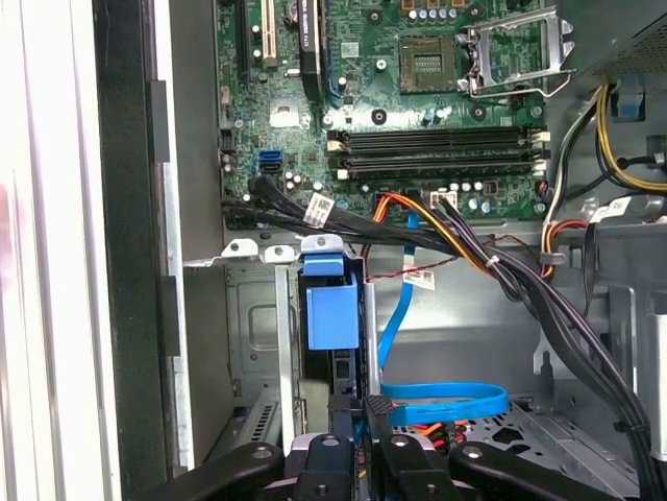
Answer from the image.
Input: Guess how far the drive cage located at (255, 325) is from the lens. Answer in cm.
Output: 32.7
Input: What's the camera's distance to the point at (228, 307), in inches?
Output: 12.9
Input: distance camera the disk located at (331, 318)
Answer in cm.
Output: 17.3
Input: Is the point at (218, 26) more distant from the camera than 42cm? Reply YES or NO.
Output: NO
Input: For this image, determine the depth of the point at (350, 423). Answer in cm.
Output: 13.4
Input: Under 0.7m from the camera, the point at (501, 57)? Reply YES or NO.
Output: YES
